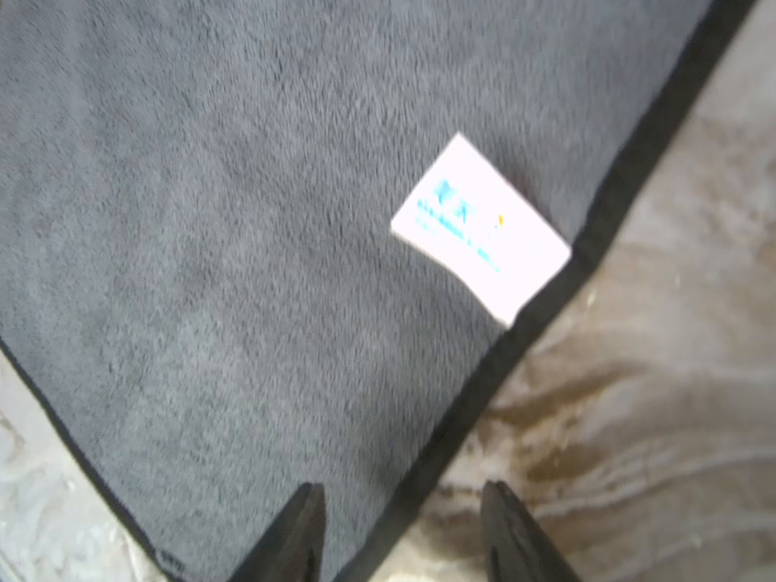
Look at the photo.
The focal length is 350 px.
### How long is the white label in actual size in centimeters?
approx. 4.8 centimetres

